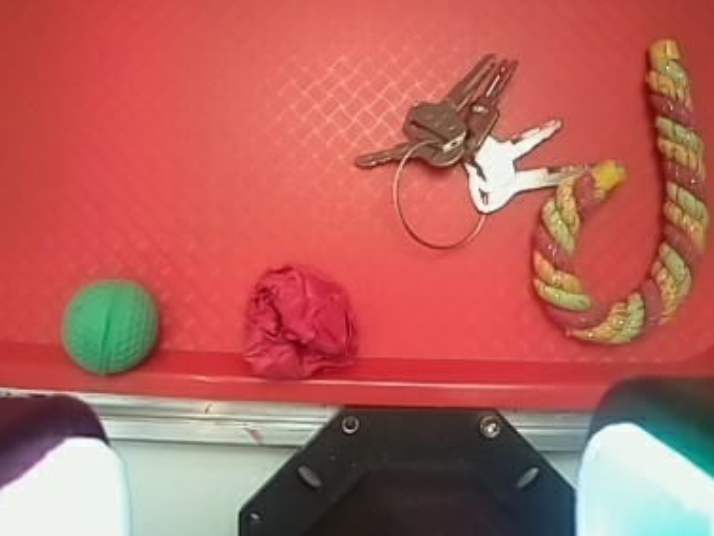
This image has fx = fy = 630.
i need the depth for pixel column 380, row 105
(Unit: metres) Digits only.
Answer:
0.294
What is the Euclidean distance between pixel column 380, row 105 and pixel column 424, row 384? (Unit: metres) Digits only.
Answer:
0.130
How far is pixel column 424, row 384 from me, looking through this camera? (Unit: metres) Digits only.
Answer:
0.279
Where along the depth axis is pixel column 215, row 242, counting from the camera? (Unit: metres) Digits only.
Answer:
0.294
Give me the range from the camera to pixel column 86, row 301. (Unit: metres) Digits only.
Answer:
0.255
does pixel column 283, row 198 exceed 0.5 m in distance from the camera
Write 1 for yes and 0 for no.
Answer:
0
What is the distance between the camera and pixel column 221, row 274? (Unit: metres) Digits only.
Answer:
0.294
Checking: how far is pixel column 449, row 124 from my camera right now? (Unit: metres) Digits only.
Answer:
0.282
